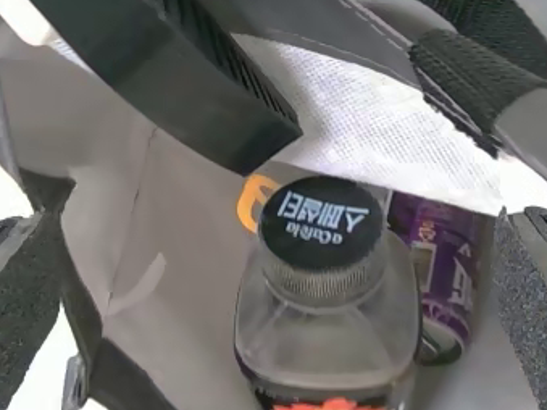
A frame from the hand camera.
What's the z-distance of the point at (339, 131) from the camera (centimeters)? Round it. The point at (339, 131) sits about 19 centimeters away.
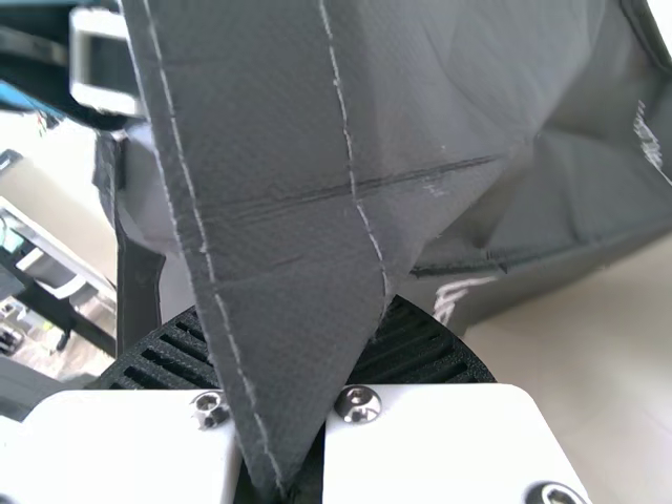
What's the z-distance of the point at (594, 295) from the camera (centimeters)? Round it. The point at (594, 295) sits about 36 centimeters away.
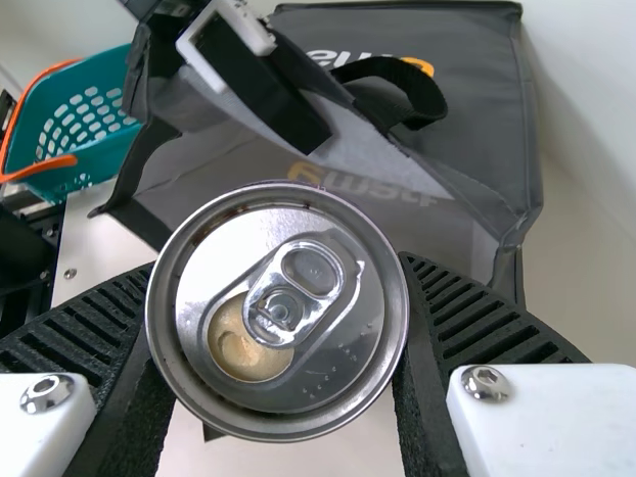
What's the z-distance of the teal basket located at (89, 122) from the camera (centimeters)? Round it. The teal basket located at (89, 122) sits about 71 centimeters away.
